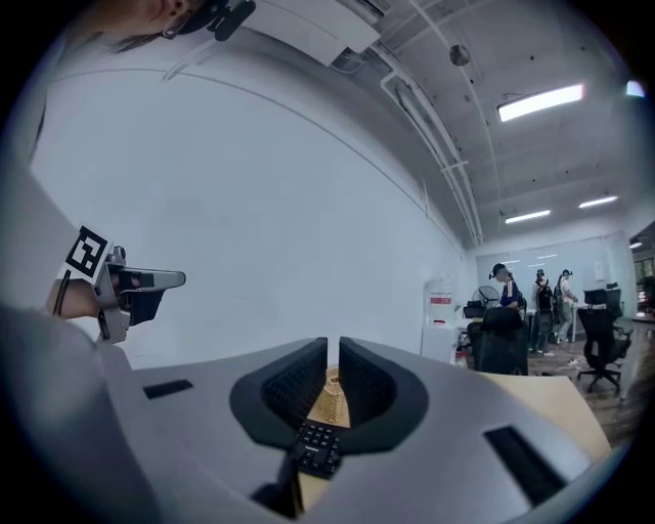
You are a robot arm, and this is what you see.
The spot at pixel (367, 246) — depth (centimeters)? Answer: approximately 94.2 cm
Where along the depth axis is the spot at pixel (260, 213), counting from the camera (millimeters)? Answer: approximately 576 mm
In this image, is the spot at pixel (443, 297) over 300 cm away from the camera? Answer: nope
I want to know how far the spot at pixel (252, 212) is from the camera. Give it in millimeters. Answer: approximately 556 mm
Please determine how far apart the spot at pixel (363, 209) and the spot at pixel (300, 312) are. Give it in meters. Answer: approximately 0.742 m
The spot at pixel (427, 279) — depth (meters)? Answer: approximately 1.483 m
